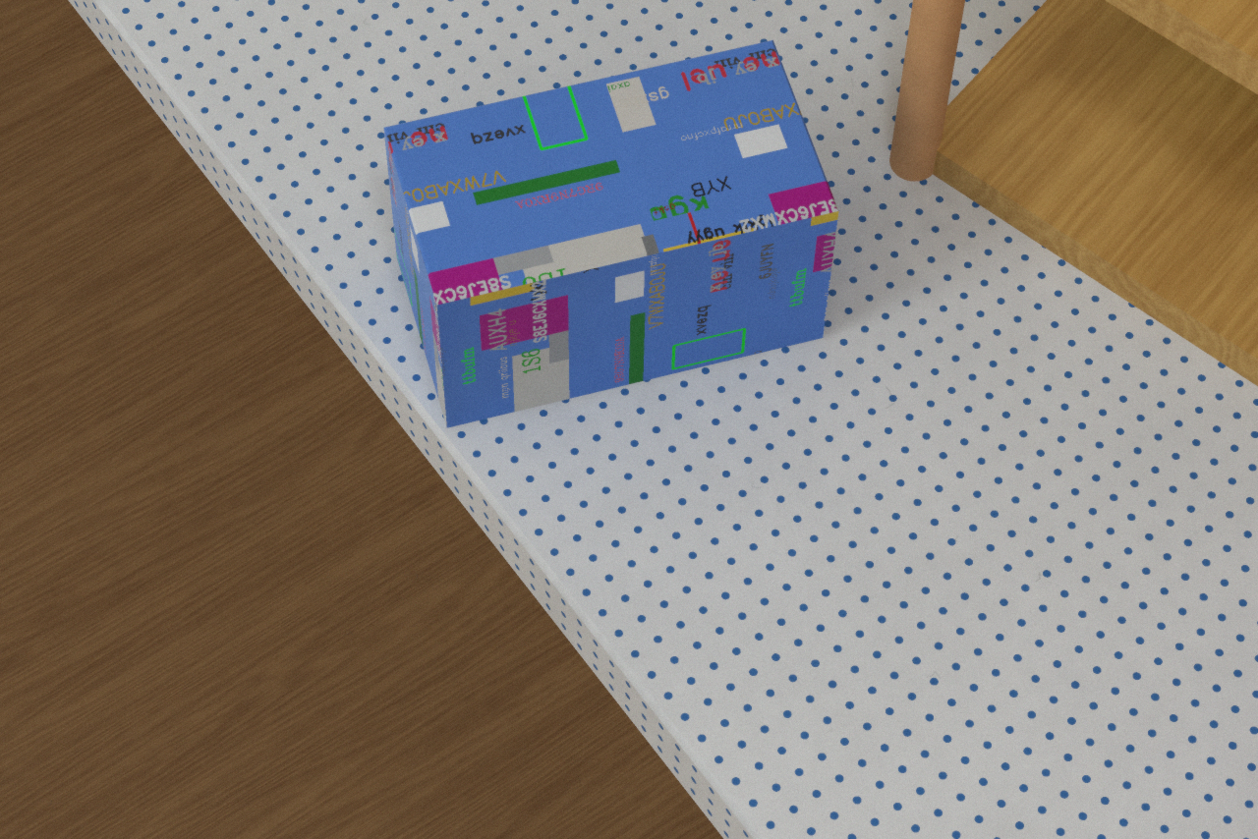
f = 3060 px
> In this image, which is closer: point x=374, y=495 or point x=1238, y=93? Tell me briefly.
point x=1238, y=93
> Tell me the distance from the viewpoint to point x=1056, y=198. A rough figure will do. Tell me briefly.
100 centimeters, roughly.
> Camera-to-box near x=611, y=231 range? A rough figure will do. Answer in a sentence.
That's 92 centimeters.
> Where along the depth axis is point x=691, y=383, counting from the camera? A rough figure will do. Tell me briefly.
Maybe 98 centimeters.
> Please tell me the depth of point x=487, y=190 as seen from the camera. A rough figure will do. Answer in a sentence.
It's 92 centimeters away.
> Could you estimate how far point x=473, y=24 is from the camera? A rough figure will do. Tell me briefly.
105 centimeters or so.
> Give me the direct distance from the box near x=611, y=231 to point x=473, y=24. A rough figure will do. Tell me briefly.
Looks like 16 centimeters.
